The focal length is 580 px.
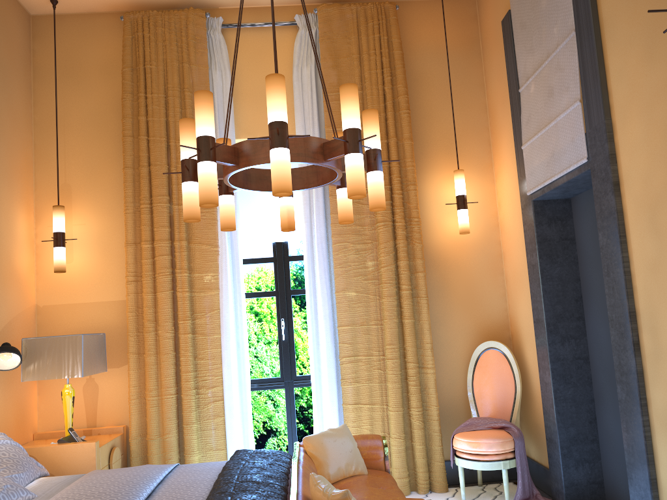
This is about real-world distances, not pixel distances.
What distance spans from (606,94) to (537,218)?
118 cm

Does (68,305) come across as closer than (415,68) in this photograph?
Yes

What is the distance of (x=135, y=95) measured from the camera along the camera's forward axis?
4.78m

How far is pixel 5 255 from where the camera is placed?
4.27 m

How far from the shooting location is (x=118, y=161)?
4.87 meters

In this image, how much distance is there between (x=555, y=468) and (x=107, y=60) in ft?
15.8

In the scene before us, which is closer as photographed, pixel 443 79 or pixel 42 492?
pixel 42 492

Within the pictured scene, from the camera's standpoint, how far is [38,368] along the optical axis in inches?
157

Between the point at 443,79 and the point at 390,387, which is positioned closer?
the point at 390,387

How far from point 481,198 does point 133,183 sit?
115 inches

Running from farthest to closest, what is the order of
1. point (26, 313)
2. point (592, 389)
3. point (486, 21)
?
point (486, 21), point (26, 313), point (592, 389)

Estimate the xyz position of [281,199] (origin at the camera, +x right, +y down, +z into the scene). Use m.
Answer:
(-0.31, -0.37, 3.44)

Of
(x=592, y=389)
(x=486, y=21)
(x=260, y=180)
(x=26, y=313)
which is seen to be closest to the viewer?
(x=260, y=180)

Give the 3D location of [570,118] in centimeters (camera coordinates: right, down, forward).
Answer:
(144, -87, 349)

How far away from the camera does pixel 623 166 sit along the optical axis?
3.06 meters

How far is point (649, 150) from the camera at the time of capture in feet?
9.30

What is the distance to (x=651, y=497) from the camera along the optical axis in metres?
2.94

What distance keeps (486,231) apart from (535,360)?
46.6 inches

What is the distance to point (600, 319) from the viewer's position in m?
3.90

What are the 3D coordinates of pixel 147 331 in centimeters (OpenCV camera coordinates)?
(-145, 54, 451)

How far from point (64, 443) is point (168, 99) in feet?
9.02

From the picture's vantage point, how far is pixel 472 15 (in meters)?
5.18

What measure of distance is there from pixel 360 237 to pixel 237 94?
1650 mm
